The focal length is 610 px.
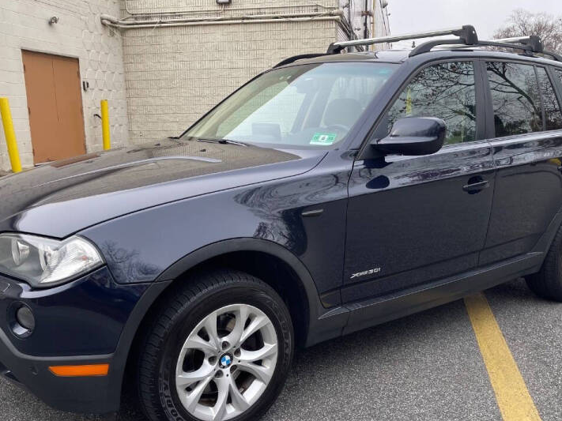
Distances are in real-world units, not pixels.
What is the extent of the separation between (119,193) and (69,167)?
787 mm

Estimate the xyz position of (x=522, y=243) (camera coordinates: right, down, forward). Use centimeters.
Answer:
(155, 21, 391)

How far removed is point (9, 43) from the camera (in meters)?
10.9

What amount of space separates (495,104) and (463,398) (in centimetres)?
182

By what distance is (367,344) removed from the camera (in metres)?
3.61

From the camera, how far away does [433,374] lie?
3.22 m

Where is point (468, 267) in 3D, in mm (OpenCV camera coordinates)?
(1099, 335, 3579)

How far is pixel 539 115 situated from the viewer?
409 centimetres

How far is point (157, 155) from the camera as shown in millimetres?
3262

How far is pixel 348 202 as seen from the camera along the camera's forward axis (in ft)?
9.49

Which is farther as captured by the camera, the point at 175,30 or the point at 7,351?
the point at 175,30

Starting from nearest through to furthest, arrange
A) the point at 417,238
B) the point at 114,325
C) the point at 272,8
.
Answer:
the point at 114,325 → the point at 417,238 → the point at 272,8

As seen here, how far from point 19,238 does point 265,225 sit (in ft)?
3.20

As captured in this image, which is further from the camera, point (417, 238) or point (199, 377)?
point (417, 238)

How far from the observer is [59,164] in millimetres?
3285

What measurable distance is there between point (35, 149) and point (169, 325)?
33.8 ft

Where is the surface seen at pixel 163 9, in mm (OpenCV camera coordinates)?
(-2698, -4593, 14145)

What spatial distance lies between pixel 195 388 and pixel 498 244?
215 centimetres

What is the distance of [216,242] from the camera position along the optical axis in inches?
96.0

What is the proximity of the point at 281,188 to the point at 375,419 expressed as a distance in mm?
1141

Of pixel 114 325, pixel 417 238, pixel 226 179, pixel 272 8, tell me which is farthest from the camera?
pixel 272 8

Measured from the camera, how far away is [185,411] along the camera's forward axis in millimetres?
2453

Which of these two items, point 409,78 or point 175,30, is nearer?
point 409,78
